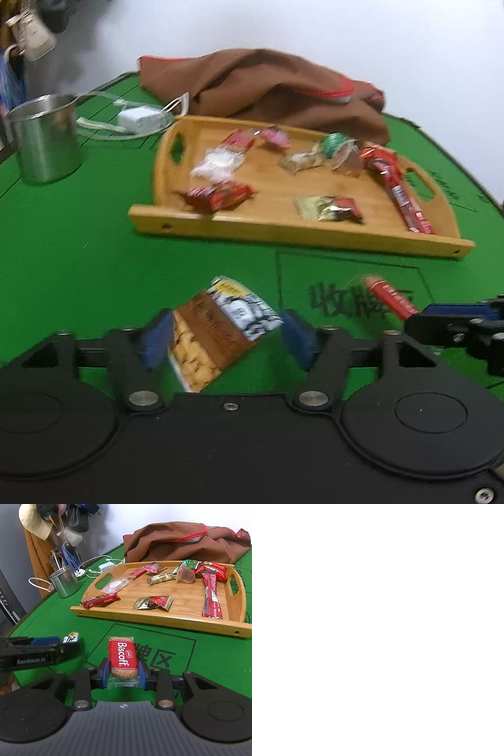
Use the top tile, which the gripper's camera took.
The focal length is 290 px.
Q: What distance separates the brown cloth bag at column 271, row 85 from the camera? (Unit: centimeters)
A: about 37.2 centimeters
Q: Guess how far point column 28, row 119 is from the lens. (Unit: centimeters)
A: about 21.5 centimeters
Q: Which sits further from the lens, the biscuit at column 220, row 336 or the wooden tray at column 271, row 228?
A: the wooden tray
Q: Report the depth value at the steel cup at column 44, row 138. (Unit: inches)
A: about 9.5 inches
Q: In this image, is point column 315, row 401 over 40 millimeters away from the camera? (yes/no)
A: yes
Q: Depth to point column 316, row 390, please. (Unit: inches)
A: about 2.6 inches
